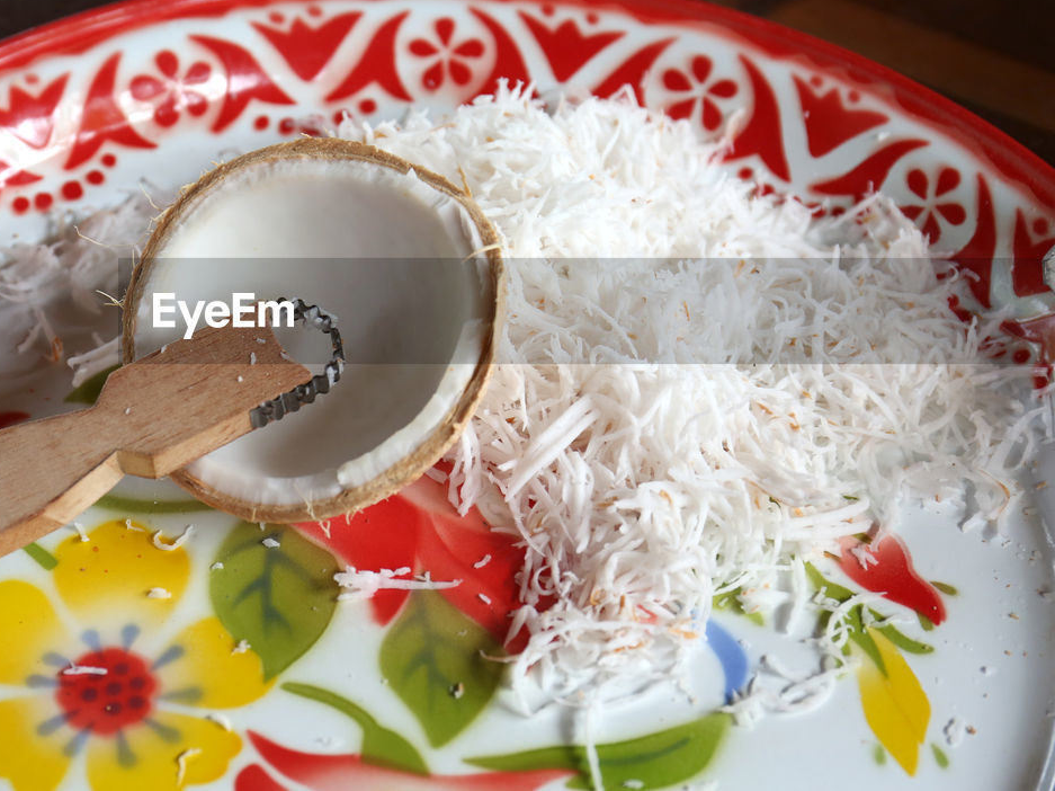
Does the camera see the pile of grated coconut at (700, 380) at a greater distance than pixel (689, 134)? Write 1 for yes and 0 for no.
0
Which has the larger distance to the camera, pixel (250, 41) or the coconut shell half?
Pixel (250, 41) is deeper.
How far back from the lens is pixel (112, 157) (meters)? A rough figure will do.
Around 0.54 m.
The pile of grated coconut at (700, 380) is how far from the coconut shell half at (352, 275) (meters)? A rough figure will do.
approx 0.10 m
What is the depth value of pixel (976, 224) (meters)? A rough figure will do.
The camera is 0.51 m from pixel (976, 224).
